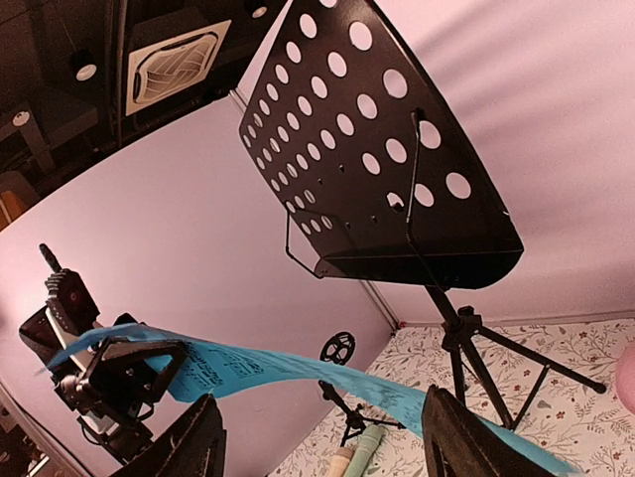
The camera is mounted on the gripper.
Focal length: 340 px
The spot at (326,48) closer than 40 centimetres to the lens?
Yes.
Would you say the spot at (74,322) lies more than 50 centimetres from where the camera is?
No.
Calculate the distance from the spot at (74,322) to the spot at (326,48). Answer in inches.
Roughly 12.0 inches.
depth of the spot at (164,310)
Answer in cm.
I'd estimate 78.9 centimetres.
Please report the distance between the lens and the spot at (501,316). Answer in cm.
That's 76.4 centimetres.
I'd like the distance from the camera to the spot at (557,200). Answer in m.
0.516 metres or so.
